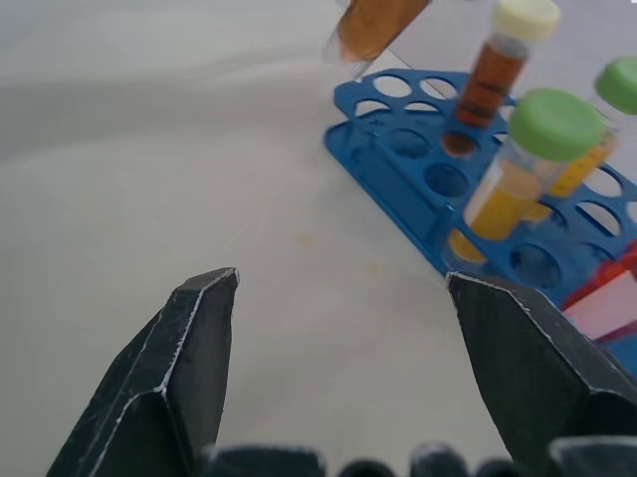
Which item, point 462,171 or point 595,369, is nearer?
point 595,369

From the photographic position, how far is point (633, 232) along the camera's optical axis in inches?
9.45

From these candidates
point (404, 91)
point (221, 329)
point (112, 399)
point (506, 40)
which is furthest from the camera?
point (404, 91)

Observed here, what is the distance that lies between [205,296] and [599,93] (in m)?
0.222

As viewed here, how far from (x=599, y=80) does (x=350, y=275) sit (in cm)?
16.8

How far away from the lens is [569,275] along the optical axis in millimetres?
215

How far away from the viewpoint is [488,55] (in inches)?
9.20

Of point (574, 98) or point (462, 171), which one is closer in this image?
point (574, 98)

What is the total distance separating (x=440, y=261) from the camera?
25.6 cm

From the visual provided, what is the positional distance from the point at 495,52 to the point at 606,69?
5.8cm

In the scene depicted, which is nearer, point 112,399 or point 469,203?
point 112,399

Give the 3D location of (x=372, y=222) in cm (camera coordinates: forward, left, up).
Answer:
(27.8, -4.2, 1.1)

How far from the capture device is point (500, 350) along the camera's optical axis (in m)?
0.078

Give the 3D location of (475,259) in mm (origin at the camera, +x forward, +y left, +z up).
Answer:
(233, -96, -13)

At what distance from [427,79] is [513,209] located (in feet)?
0.501

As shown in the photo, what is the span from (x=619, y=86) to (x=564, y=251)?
9.0 centimetres

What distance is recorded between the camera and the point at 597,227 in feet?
0.839

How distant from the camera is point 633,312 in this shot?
0.551 feet

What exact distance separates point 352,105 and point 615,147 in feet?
0.516

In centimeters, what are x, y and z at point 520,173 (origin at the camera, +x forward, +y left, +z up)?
(18.2, -9.6, 3.0)

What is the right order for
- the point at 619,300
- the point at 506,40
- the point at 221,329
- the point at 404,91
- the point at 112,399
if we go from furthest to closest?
the point at 404,91 → the point at 506,40 → the point at 619,300 → the point at 221,329 → the point at 112,399

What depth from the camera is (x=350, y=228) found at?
271 mm

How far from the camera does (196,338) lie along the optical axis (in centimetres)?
6.8
